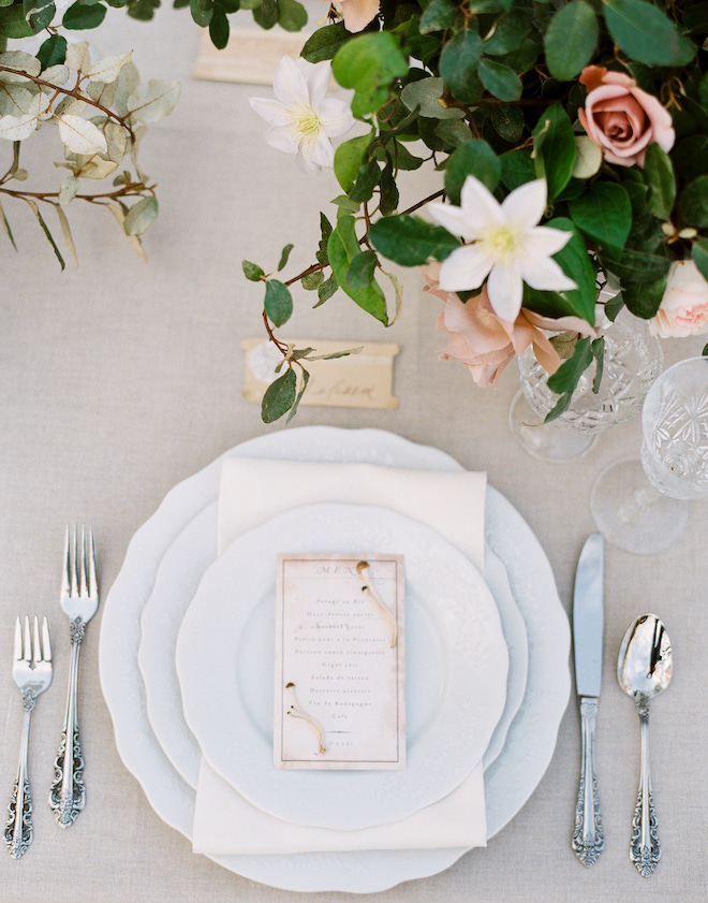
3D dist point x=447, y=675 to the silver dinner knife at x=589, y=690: 103 millimeters.
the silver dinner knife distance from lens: 746 millimeters.
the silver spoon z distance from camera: 753 millimeters.
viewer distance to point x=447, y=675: 724 millimeters.
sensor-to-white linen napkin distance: 760 millimeters.
